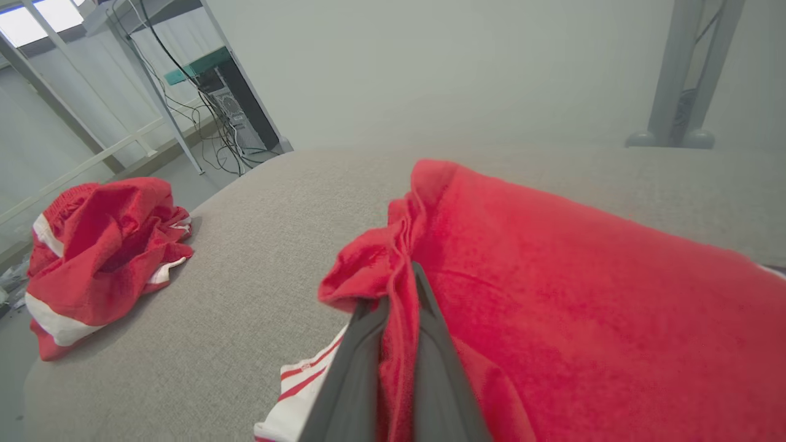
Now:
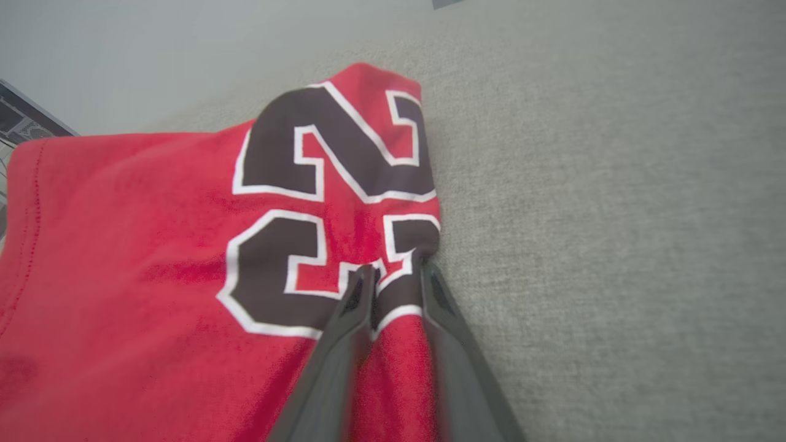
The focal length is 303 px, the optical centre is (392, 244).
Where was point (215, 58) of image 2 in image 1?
[414, 98]
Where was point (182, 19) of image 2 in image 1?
[404, 61]
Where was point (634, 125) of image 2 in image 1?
out of view
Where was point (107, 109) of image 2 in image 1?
[301, 107]
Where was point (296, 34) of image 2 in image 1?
[498, 100]
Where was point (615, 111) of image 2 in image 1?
out of view
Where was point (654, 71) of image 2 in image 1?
out of view
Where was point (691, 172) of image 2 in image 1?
out of view
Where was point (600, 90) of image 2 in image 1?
out of view
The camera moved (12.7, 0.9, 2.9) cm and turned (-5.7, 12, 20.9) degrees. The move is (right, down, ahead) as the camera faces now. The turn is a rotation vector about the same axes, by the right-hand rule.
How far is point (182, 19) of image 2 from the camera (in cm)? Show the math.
Same point in image 1: (404, 61)
Lens distortion: too large to triangulate
Estimated depth ≈ 50.0 cm
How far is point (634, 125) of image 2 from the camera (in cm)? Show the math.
Same point in image 1: out of view, so can't triangulate
Estimated depth ≈ 9.2 cm
